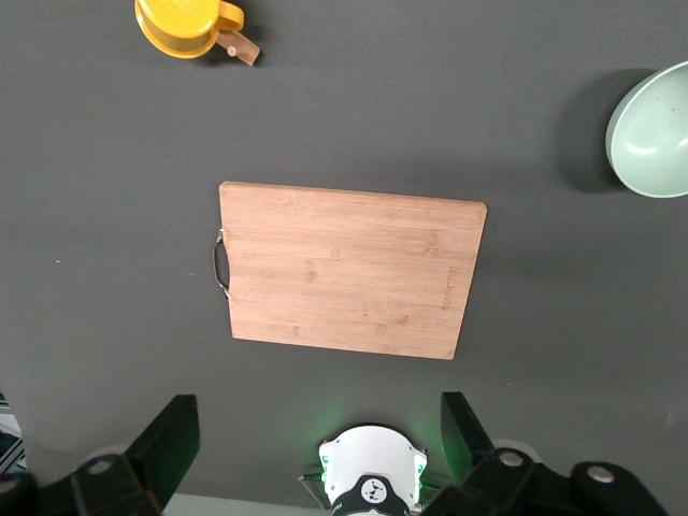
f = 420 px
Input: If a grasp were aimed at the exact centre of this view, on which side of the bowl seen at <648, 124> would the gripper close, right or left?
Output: left
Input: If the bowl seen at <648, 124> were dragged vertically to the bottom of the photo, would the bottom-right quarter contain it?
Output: yes
